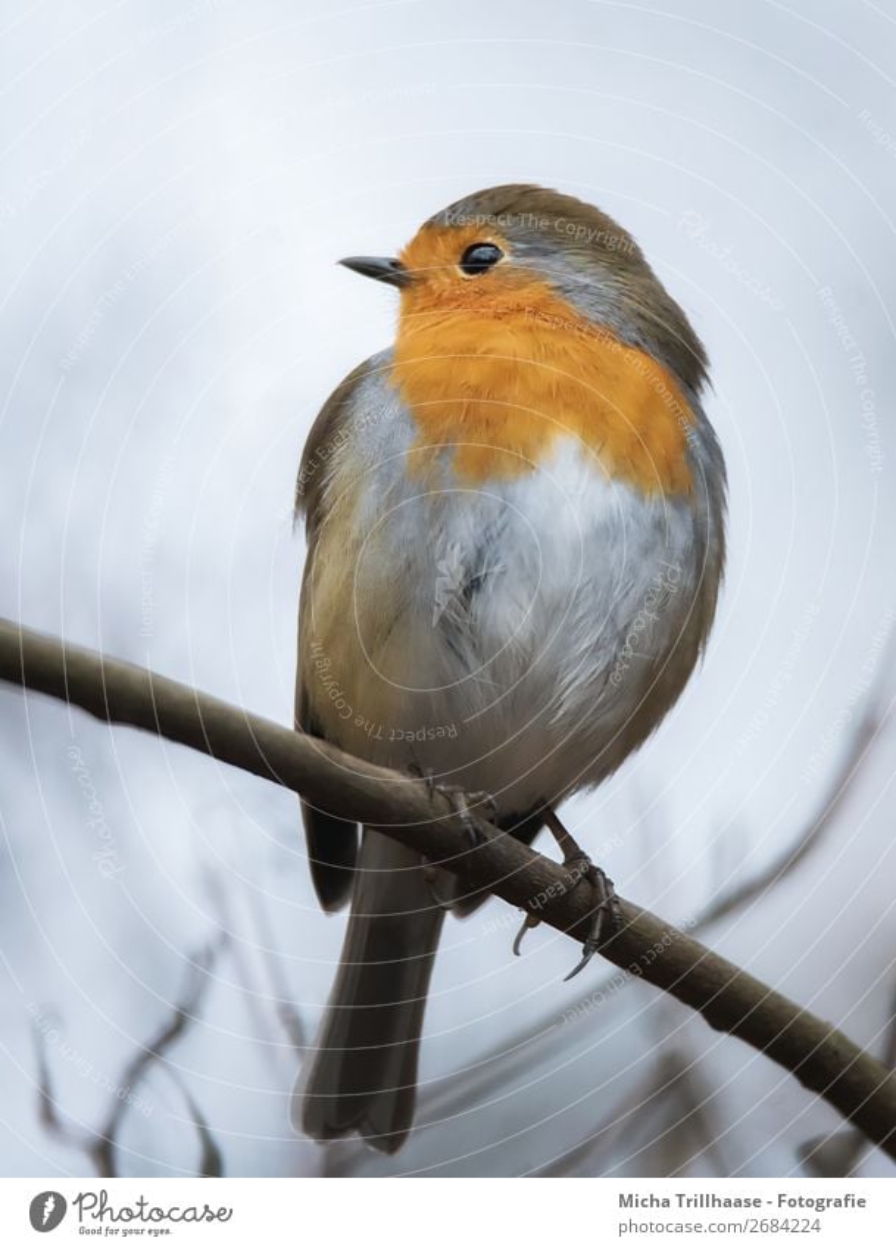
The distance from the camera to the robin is 28.3 cm.
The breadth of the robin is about 5.6 cm.
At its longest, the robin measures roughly 13.2 cm.
